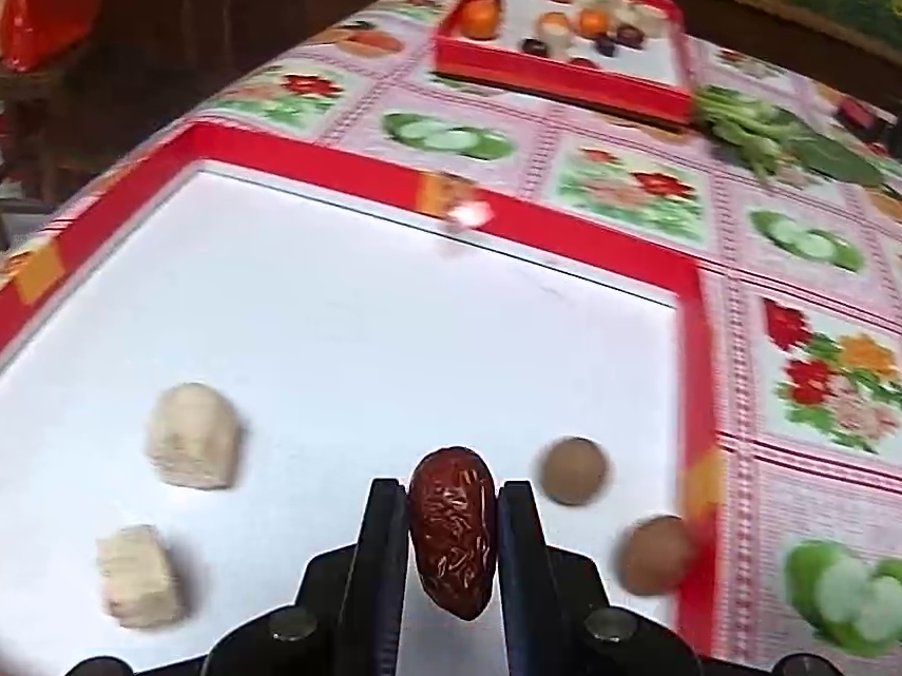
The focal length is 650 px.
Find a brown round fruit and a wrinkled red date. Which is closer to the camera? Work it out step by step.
Brown round fruit: pixel (572, 466), depth ≈ 17.5 cm
Wrinkled red date: pixel (455, 523), depth ≈ 11.9 cm
Depths: 11.9 < 17.5
Answer: wrinkled red date
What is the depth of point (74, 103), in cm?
94.5
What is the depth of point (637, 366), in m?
0.23
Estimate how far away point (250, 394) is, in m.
0.19
